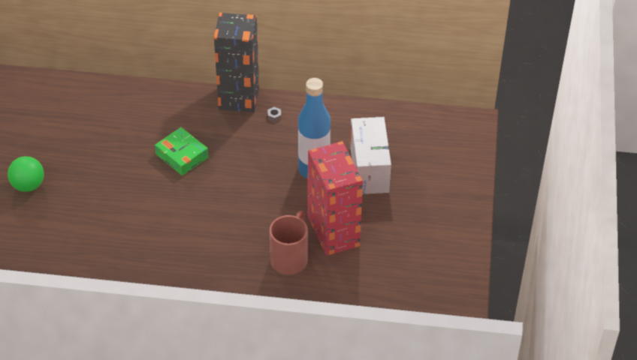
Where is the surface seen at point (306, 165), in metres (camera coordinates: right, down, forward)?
(-0.022, -0.028, 2.712)

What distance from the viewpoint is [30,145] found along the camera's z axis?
2.791 meters

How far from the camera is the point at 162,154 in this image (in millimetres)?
2756

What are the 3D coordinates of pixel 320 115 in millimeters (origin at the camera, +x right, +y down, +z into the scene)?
(3, -118, 2622)

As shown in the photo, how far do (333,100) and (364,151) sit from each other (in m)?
0.235

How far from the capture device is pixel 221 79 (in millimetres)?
2790

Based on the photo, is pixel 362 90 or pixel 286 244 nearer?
pixel 286 244

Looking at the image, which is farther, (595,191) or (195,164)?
(195,164)

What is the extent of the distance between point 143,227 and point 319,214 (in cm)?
33.7

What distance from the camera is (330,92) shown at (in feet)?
10.870

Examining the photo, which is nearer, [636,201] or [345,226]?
[345,226]

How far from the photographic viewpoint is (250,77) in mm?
2778

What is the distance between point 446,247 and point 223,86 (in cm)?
55.2

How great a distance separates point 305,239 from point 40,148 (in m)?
0.599

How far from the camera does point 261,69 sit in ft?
10.770

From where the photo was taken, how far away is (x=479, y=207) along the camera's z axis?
269.6cm

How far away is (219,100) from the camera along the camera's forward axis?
111.62 inches

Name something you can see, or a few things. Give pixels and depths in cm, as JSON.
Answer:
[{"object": "ball", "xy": [25, 174], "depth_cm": 266.6}, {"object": "box", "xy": [236, 61], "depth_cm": 274.9}]
